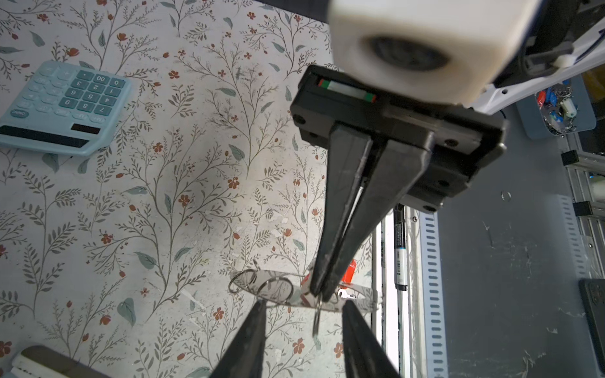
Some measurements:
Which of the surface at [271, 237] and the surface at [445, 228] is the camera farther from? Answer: The surface at [445, 228]
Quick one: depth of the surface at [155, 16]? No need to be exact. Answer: 399mm
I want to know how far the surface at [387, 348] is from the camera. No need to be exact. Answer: 347mm
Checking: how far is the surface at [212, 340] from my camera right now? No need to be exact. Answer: 301mm
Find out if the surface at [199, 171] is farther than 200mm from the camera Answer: Yes
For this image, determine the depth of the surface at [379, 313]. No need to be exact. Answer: 356mm
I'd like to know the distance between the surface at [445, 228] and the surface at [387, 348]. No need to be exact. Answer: 229mm
